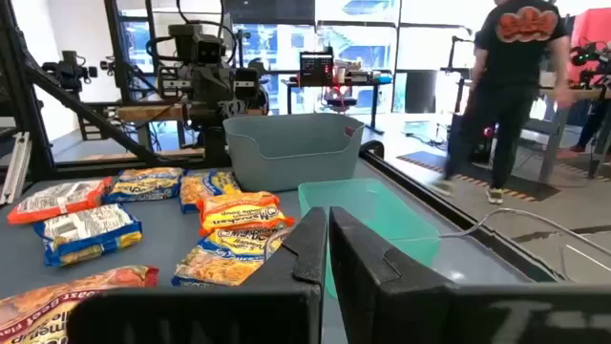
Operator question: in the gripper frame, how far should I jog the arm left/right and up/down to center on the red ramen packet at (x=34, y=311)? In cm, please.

The sideways and vertical offset from the gripper's axis to the red ramen packet at (x=34, y=311) is 23.5 centimeters to the left and 14.4 centimeters down.

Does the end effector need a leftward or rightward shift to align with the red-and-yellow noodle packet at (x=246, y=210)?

The answer is left.

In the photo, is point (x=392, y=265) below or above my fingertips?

Point (x=392, y=265) appears below the fingertips in the photo.

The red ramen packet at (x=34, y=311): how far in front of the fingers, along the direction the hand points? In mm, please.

Something like 103 millimeters.

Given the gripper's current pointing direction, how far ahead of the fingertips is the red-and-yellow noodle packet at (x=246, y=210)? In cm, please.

Roughly 31.1 centimeters ahead of the tips.

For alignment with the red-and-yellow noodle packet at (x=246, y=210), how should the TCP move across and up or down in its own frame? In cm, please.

Shift 9.5 centimeters to the left and 15.9 centimeters down.

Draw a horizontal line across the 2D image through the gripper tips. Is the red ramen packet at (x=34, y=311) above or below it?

In the 2D image, the red ramen packet at (x=34, y=311) is below the gripper tips.

